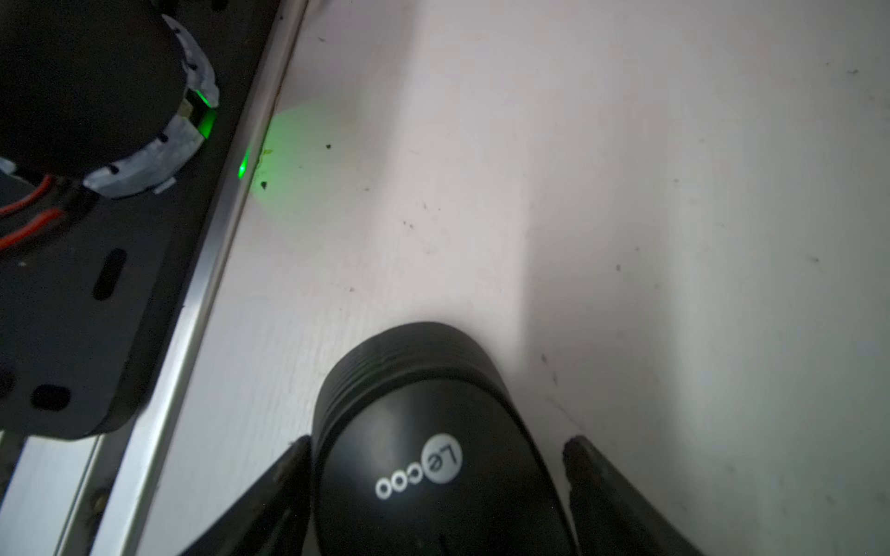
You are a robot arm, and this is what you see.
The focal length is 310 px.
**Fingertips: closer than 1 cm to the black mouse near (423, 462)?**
Nope

